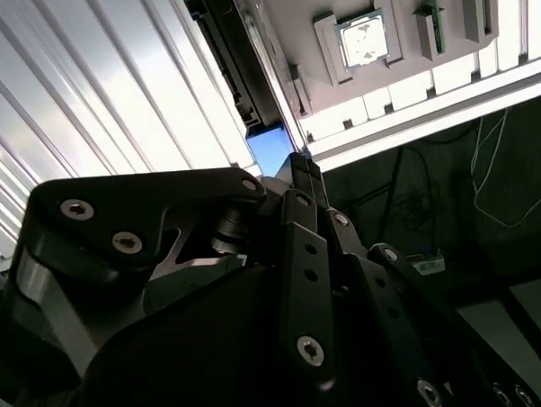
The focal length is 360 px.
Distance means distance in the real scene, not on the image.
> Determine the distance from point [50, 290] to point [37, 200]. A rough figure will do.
about 2cm
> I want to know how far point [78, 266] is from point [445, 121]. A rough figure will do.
about 35cm
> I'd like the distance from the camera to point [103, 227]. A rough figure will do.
about 7cm
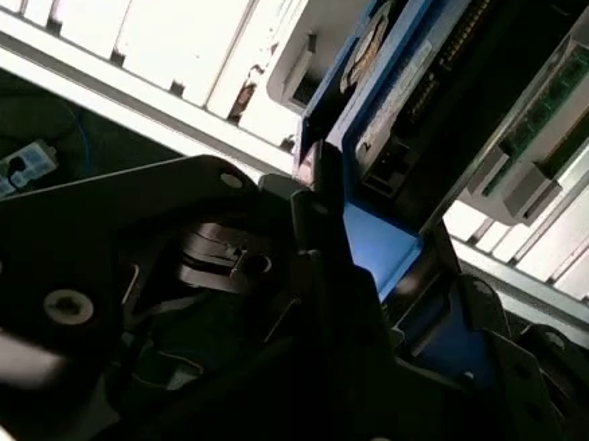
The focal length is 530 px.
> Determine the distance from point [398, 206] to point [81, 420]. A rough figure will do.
about 9cm
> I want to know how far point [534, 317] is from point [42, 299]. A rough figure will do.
about 44cm
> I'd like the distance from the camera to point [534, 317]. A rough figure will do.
about 43cm
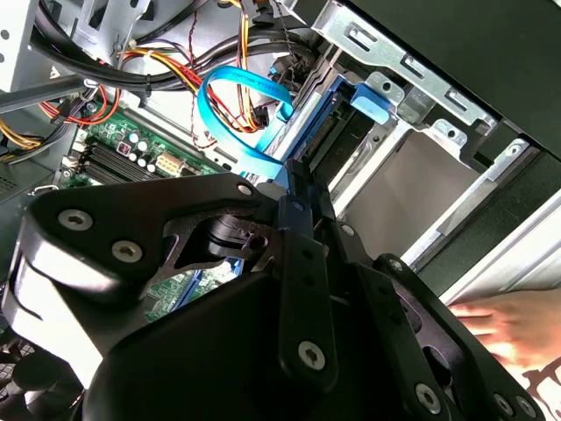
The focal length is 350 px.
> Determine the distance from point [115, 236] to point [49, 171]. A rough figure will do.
about 33cm
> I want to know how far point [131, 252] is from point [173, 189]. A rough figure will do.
about 3cm
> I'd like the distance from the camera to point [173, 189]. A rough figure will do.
about 9cm
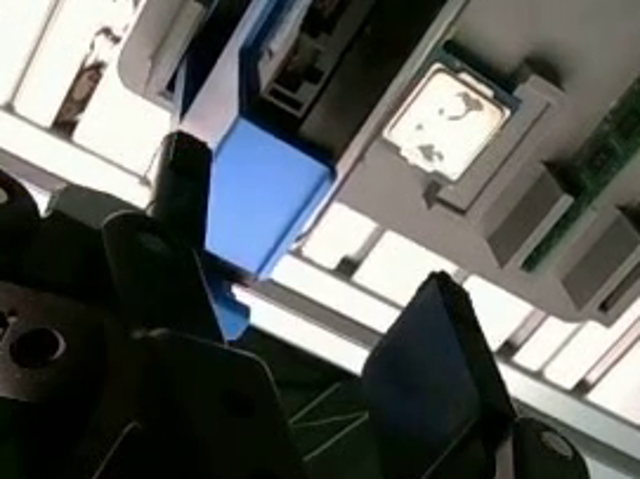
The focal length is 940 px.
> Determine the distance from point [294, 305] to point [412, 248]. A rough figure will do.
about 5cm
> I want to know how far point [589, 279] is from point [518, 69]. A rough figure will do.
about 8cm
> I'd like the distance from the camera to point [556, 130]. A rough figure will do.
about 34cm
